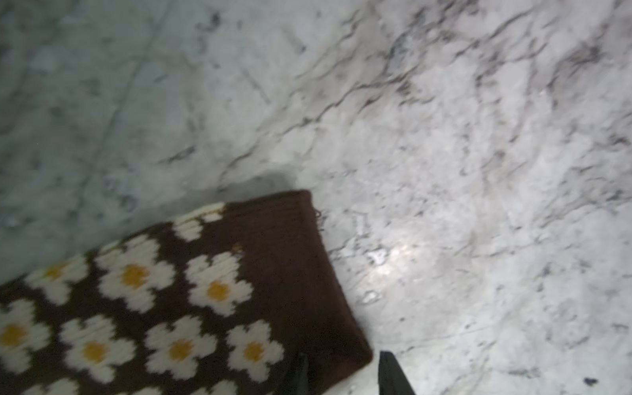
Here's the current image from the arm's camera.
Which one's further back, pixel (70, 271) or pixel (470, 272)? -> It would be pixel (470, 272).
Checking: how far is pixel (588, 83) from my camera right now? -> Somewhere near 0.096 metres.
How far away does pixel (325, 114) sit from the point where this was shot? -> Its depth is about 0.088 metres.
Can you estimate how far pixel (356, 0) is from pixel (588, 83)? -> They're about 0.094 metres apart.
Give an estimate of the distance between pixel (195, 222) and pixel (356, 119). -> About 0.058 metres, straight-line.
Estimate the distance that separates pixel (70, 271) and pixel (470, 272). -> approx 0.128 metres
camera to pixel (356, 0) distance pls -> Looks like 0.086 metres.
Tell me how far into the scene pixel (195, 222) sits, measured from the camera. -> I'd say 0.079 metres.
